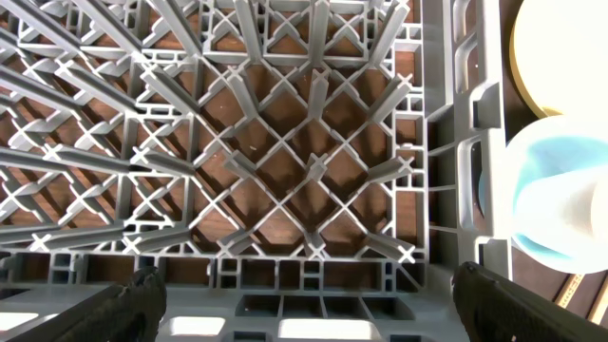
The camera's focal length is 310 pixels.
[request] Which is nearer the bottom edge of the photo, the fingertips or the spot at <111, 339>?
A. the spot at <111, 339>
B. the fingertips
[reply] A
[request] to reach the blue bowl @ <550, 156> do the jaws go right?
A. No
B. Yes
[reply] B
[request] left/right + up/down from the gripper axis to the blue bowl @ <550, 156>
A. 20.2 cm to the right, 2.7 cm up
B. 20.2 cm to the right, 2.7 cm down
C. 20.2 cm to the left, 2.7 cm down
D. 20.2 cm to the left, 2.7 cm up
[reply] B
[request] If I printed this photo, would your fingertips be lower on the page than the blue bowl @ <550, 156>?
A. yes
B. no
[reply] A
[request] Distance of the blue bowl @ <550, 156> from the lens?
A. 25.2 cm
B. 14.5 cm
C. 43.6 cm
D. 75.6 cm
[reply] A
